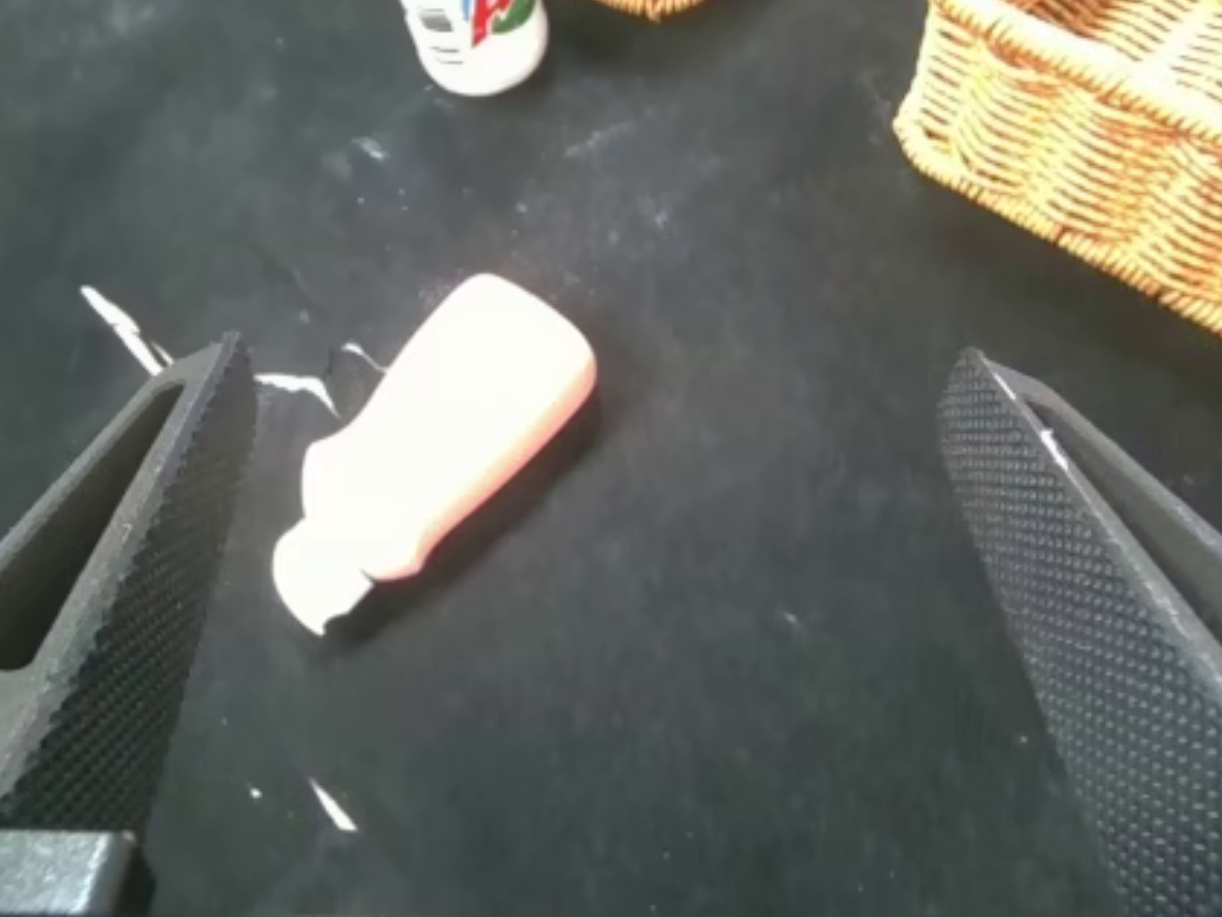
How far should the jaws open to grab the tube?
A. 1.8in B. 2.9in
A
Next: overall length of the tube.
A. 0.4in B. 4.6in C. 1.0in D. 2.1in
B
Depth reading at the tube?
A. 7.3in B. 10.9in C. 4.9in
B
